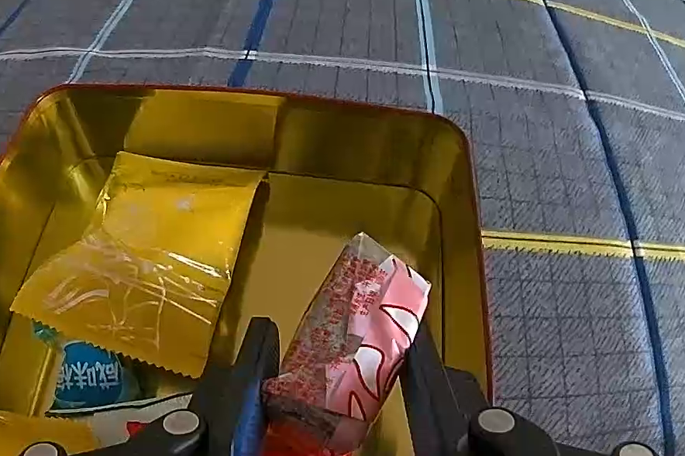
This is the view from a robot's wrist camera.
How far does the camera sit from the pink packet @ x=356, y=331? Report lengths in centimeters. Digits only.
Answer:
10.0
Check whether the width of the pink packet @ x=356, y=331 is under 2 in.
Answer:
yes
